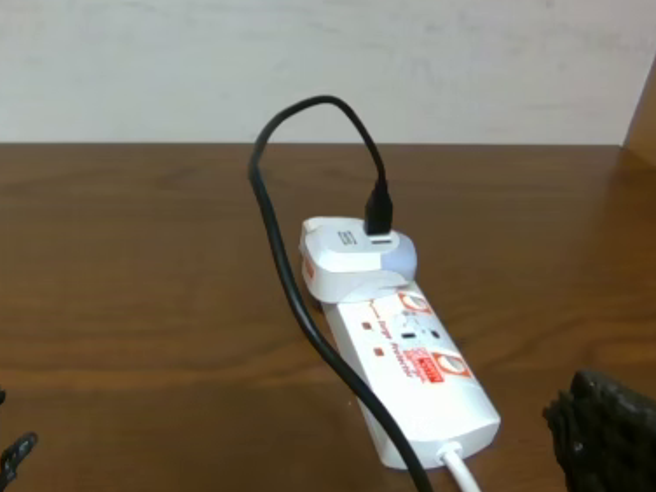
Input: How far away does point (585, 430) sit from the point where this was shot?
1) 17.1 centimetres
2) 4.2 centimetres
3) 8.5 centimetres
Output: 3) 8.5 centimetres
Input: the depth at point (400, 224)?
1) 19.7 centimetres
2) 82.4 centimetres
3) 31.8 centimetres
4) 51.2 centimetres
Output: 4) 51.2 centimetres
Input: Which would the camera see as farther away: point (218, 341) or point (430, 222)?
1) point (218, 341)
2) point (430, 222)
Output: 2) point (430, 222)
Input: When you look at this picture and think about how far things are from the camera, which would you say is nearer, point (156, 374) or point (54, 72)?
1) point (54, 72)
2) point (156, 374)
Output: 2) point (156, 374)
